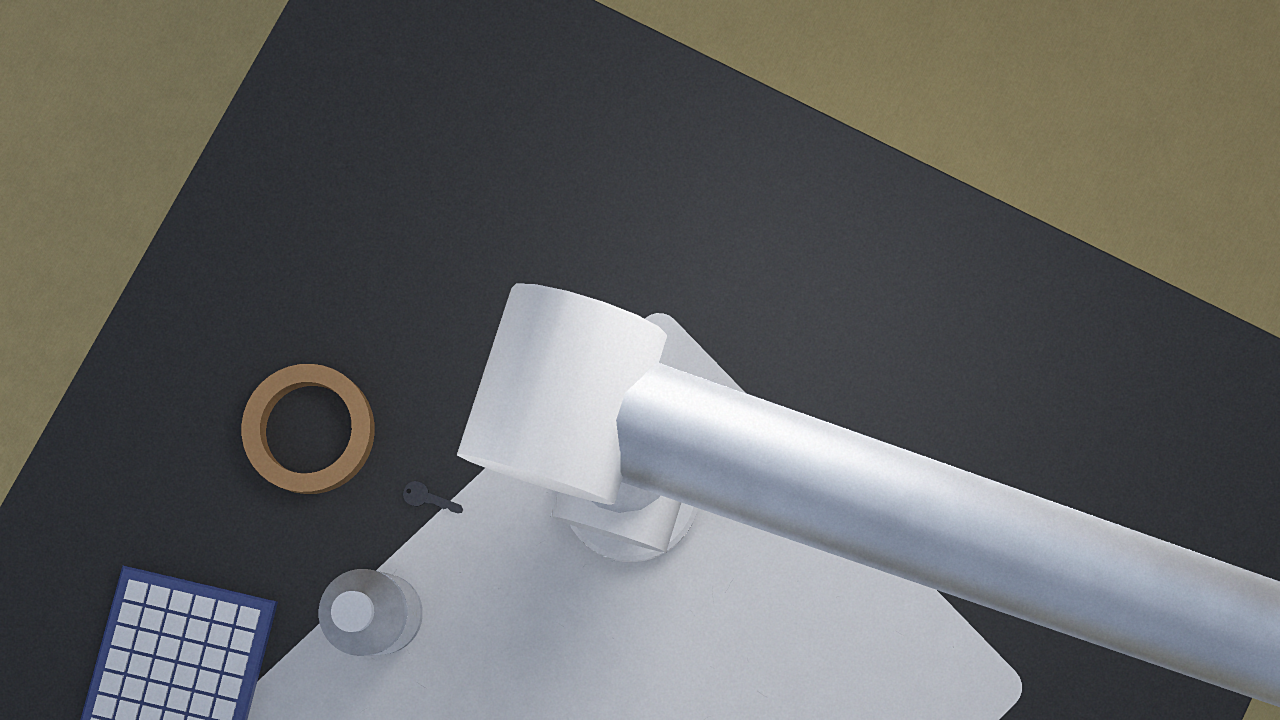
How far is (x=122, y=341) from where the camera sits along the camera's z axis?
4.921 feet

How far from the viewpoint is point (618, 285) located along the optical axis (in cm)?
150.4

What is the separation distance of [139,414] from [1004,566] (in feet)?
2.712

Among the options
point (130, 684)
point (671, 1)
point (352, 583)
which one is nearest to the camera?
point (352, 583)

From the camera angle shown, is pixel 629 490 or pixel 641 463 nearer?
pixel 641 463

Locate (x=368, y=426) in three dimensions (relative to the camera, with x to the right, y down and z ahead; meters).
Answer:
(-0.224, 0.055, 1.463)

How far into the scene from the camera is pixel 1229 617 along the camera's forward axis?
0.955 m

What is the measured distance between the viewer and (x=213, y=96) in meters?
2.174

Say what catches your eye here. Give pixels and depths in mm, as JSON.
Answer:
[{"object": "bottle", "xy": [370, 613], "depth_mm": 1310}]

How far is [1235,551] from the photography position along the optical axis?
1.467 meters

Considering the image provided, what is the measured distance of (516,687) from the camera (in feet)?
4.769

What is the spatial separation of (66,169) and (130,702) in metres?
0.929

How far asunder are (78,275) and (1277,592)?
5.156 ft

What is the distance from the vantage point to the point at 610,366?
90.3 centimetres

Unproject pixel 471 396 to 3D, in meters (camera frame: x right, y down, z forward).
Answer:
(-0.141, 0.031, 1.491)

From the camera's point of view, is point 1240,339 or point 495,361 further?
point 1240,339

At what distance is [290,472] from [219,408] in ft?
0.295

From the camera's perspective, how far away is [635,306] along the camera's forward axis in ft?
4.926
